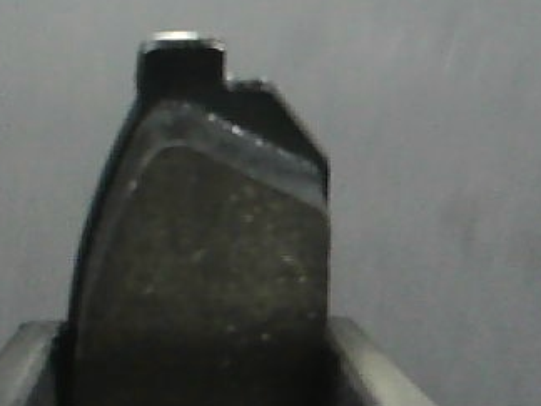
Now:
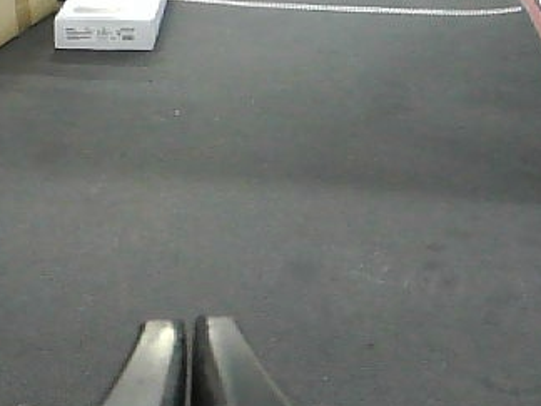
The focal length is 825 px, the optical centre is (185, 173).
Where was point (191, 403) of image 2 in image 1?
on the gripper
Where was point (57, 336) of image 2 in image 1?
[30, 127]
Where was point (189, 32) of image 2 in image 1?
out of view
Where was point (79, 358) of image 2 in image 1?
[56, 151]
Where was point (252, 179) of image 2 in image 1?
out of view
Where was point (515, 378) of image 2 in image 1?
[539, 156]
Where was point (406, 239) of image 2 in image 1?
out of view
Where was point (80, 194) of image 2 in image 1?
out of view
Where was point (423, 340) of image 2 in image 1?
[438, 116]
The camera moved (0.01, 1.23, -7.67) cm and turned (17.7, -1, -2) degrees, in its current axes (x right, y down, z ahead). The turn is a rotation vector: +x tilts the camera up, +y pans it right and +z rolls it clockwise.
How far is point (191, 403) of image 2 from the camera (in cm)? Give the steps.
In image 1: it moves with the camera, so can't triangulate
Depth ≈ 10.9 cm
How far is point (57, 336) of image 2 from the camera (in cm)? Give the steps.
In image 1: (30, 127)
Lens distortion: small
With the camera's turn undone = (30, 127) rotated by (-17.7, 1, 2) degrees = (38, 381)
Disparity in y = 381 - 336 = 45 px
Pixels from centre = 381 - 173 = 208 px
Depth = (focal length · move down - pixels from centre · move ahead) / disparity = (825 · 1.23 - 208 · (-7.67)) / 45 = (1014.75 - (-1595.36)) / 45 = 2610.11 / 45 = 58.0 cm
